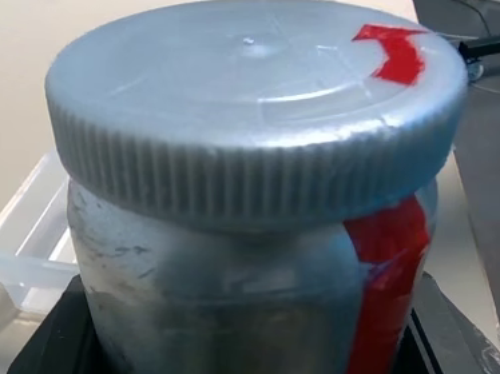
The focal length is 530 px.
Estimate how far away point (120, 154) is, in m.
0.065
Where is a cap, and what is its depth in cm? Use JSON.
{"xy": [258, 114], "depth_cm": 6.4}
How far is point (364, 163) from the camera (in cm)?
6.3
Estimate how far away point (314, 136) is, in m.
0.060
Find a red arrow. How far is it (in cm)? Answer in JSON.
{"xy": [404, 64], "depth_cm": 7.4}
